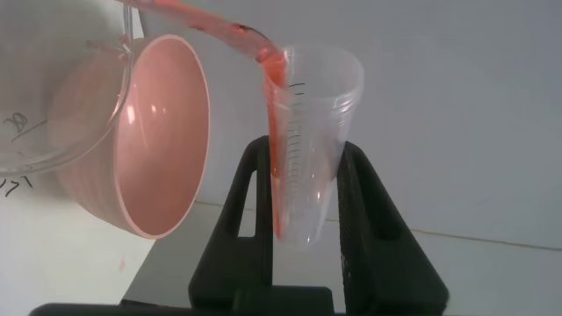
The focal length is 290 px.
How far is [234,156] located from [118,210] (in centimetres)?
20.5

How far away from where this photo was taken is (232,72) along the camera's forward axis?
29.7cm

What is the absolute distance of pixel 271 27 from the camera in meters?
0.267

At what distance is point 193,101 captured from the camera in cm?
26.6

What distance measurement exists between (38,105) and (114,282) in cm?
18.9

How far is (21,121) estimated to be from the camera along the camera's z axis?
0.172m

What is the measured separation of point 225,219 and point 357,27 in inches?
9.41

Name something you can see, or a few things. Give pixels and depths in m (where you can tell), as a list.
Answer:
- tube (313,150)
- pink bowl (162,144): 0.269 m

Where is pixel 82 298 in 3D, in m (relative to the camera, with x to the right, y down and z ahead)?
(-0.169, 0.118, 0.242)

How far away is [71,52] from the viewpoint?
0.665ft

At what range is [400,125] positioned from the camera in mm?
312

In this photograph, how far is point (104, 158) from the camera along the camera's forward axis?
0.489 ft

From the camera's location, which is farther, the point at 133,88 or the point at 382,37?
the point at 382,37

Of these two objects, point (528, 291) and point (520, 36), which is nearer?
point (520, 36)

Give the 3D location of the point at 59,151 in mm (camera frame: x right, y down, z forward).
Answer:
(-126, -6, 162)

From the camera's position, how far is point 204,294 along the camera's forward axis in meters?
0.067

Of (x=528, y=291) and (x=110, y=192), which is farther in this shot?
(x=528, y=291)

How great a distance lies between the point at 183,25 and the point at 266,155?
8.33 inches
